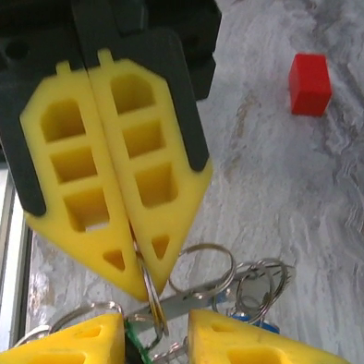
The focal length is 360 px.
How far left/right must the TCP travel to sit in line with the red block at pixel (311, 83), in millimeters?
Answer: 148 mm to the right
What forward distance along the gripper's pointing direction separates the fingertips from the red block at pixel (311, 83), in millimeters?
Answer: 277 mm
